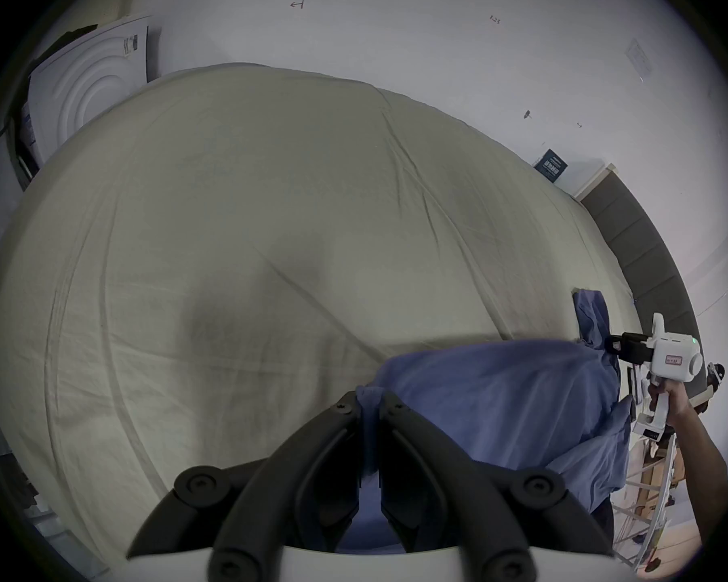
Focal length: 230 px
Taking depth into account, point (x=500, y=274) and point (x=521, y=121) are 0.955 meters apart.
Of point (x=500, y=274) and point (x=333, y=323), the shallower in depth is point (x=333, y=323).
The scene depth at point (x=386, y=95) is 0.534 meters.
The camera is separated from point (x=484, y=327) by 0.205 meters.
The vector from point (x=237, y=189) to point (x=386, y=95) has a length of 0.634 meters.
In terms of distance to the camera, between point (x=520, y=274) and point (x=237, y=189) the larger belongs to point (x=520, y=274).
